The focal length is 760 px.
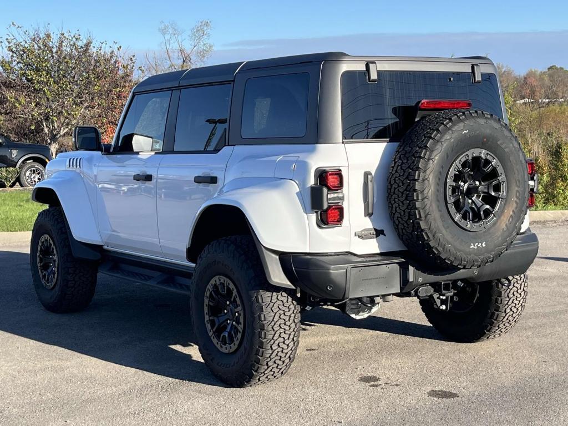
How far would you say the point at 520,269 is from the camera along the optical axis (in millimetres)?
5012

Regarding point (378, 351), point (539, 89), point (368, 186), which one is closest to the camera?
point (368, 186)

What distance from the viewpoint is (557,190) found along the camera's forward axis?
15250 mm

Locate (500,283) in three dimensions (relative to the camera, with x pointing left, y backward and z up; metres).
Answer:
(-1.51, -5.35, -0.49)

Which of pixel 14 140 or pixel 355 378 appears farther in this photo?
pixel 14 140

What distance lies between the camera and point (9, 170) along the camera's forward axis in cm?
2000

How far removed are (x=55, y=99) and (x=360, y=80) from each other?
75.2 ft

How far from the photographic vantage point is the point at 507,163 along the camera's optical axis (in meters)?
4.54

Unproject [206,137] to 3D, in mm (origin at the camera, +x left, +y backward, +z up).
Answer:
(554, -5422, 534)

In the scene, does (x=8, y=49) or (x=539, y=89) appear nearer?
(x=8, y=49)

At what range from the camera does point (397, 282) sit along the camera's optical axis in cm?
450

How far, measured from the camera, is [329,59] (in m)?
4.58

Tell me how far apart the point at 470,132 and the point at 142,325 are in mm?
3339

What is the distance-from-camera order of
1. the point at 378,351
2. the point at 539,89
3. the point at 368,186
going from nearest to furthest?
the point at 368,186, the point at 378,351, the point at 539,89

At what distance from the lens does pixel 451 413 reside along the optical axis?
422cm

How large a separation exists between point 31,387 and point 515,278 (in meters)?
3.33

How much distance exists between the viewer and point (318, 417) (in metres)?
4.18

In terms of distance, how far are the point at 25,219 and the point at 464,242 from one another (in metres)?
9.96

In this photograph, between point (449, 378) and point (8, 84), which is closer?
point (449, 378)

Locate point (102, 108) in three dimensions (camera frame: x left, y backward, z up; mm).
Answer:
(6435, -27031, 3684)

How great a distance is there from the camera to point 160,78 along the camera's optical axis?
241 inches

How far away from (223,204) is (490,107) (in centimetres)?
197

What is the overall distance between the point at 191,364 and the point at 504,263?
221 cm
